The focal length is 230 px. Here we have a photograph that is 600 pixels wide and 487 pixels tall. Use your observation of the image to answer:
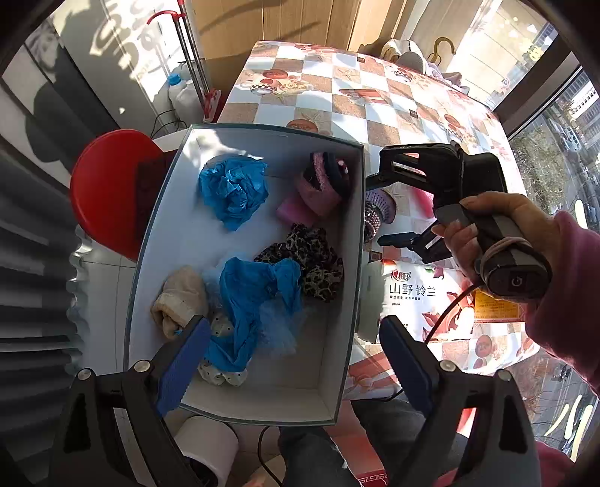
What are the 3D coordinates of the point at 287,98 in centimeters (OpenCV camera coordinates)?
(-1.2, -29.0, 35.6)

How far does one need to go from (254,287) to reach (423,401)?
0.604 ft

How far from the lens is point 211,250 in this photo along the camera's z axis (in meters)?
0.285

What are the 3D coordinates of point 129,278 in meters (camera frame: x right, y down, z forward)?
(-0.691, 0.095, 0.785)

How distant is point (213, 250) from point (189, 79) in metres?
1.071

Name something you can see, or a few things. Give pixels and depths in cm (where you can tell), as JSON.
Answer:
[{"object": "tissue box", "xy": [420, 296], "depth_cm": 22.7}, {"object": "beige sock", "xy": [180, 298], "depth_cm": 21.0}, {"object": "checkered tablecloth", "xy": [375, 97], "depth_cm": 37.5}, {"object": "white roll", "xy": [210, 446]}, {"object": "leopard cloth", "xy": [308, 260], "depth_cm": 24.9}, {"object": "red stool", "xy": [101, 187], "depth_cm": 38.3}]

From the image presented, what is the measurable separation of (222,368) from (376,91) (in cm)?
55.4

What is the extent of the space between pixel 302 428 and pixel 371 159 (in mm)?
553

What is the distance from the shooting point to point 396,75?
15.76 inches

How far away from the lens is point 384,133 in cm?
35.4

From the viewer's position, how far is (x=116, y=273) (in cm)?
78.4

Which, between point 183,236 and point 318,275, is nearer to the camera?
point 318,275

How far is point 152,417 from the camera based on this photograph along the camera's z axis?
0.047m

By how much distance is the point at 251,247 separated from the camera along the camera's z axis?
11.41 inches

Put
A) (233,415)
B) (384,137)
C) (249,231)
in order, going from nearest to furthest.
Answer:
1. (233,415)
2. (249,231)
3. (384,137)

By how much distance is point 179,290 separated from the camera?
8.49 inches

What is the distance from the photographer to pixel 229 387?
0.718 feet

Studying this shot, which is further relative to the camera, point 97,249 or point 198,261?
point 97,249
